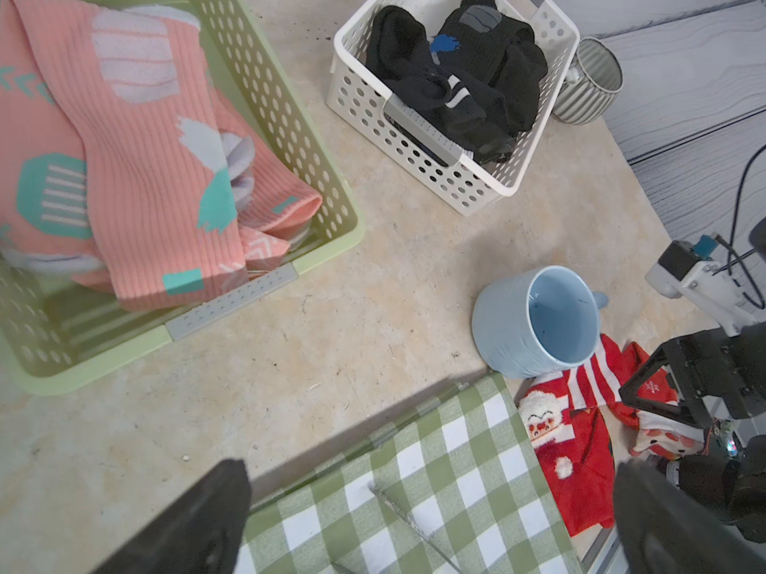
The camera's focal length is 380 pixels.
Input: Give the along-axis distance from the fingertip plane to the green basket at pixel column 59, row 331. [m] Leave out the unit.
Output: 0.140
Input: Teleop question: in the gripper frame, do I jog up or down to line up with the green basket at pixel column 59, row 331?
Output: down
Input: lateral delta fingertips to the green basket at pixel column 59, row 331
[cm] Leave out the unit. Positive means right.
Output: -23.8
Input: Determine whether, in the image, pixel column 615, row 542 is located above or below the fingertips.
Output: below
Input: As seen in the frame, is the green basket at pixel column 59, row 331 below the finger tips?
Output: no
